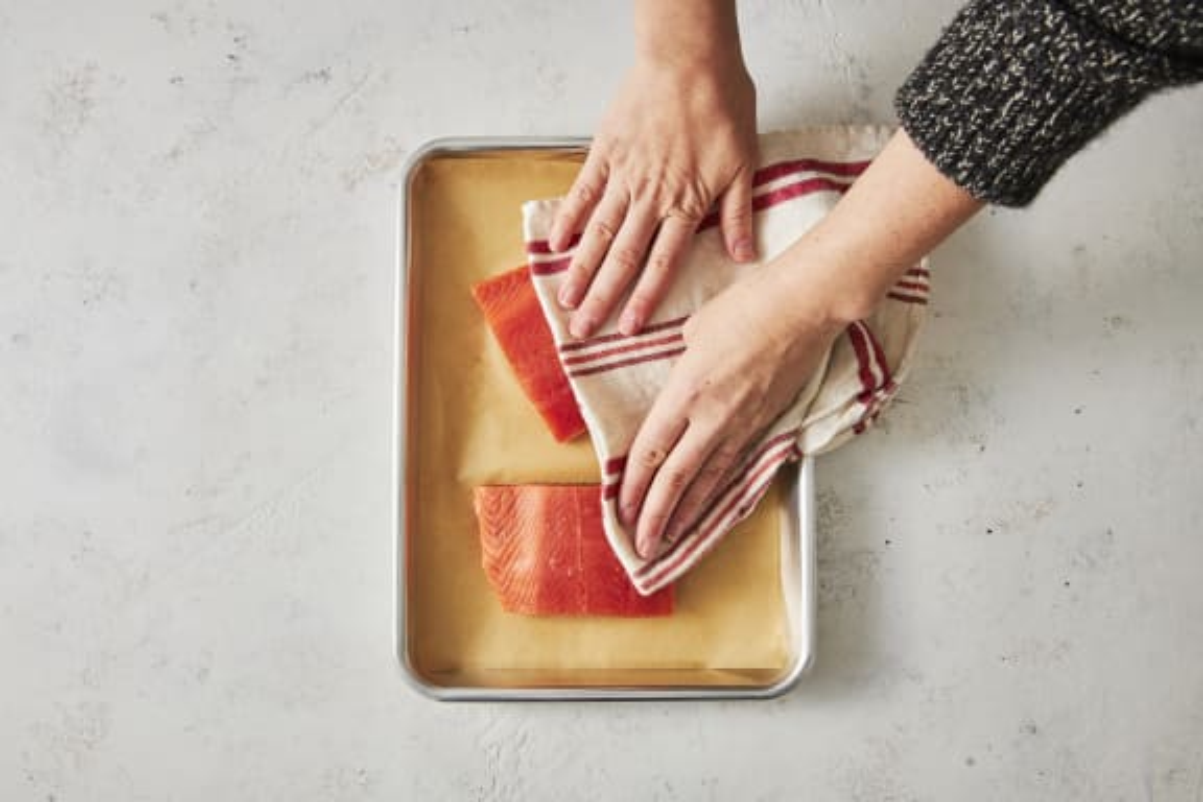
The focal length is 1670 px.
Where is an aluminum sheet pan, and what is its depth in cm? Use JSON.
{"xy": [514, 447], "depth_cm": 98.4}
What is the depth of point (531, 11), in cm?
102.3
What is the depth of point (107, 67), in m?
1.02
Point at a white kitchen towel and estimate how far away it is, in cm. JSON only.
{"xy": [702, 276], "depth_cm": 95.9}
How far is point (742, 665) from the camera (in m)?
0.97
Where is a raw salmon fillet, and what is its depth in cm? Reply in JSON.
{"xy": [556, 554], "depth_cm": 95.9}
